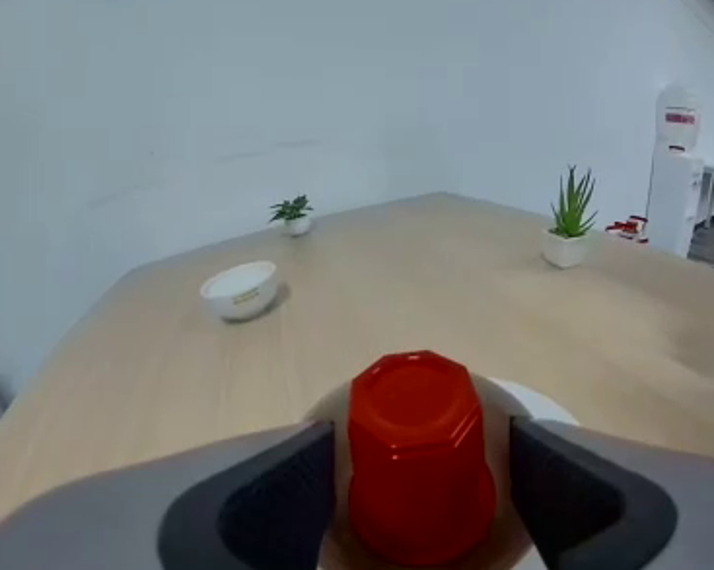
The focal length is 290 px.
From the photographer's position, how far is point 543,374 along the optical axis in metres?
0.194

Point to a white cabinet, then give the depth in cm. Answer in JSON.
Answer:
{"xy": [679, 166], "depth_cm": 110.5}

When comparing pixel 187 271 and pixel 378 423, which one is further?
pixel 187 271

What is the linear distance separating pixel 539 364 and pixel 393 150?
857 mm

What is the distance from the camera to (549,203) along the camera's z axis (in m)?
1.125

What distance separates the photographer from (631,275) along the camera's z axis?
27.6 centimetres

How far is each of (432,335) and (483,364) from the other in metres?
0.062

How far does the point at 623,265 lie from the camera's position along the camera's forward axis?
0.988 ft

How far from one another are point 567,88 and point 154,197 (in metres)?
1.633

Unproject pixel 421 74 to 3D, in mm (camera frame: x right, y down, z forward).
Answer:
(182, -692, 818)

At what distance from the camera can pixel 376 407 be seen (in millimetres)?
95

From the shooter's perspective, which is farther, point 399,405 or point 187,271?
point 187,271

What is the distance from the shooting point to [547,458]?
0.059 metres

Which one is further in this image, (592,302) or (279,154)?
(279,154)

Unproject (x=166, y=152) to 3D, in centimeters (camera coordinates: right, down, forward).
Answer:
(-54.7, -35.9, 74.4)

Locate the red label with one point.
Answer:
[679, 117]

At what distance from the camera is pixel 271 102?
30.06 inches

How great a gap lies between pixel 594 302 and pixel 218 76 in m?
0.990

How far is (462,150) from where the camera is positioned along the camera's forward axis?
3.101ft
